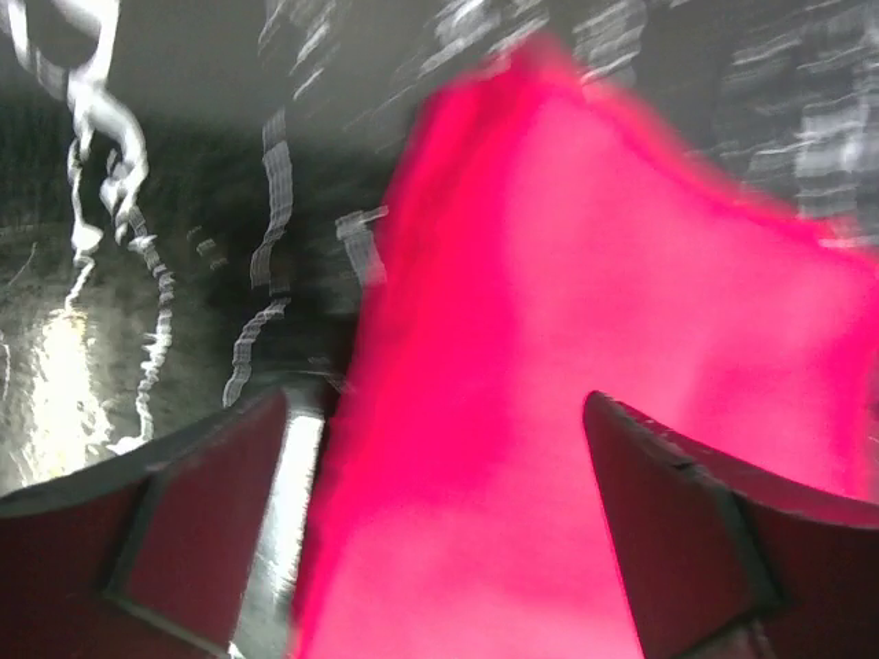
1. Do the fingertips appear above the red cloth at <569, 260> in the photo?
Nope.
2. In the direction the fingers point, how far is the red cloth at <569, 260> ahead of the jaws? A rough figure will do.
Approximately 6 centimetres.
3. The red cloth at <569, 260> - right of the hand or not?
yep
